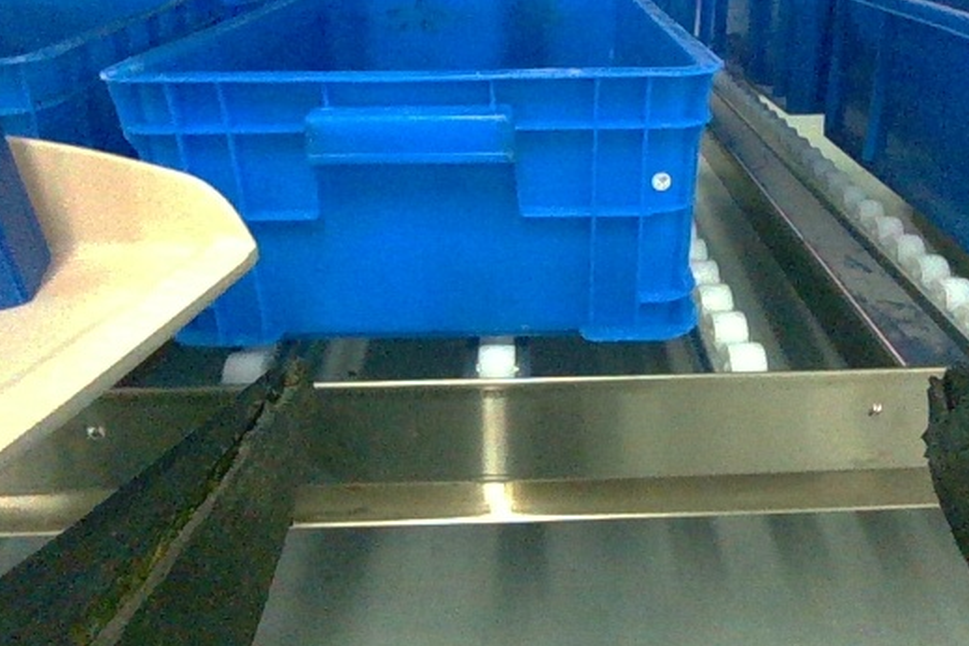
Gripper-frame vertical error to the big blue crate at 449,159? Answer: 9.2 cm down.
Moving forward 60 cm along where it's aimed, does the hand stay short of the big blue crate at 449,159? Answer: No.
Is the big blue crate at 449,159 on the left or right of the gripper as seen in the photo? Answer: left
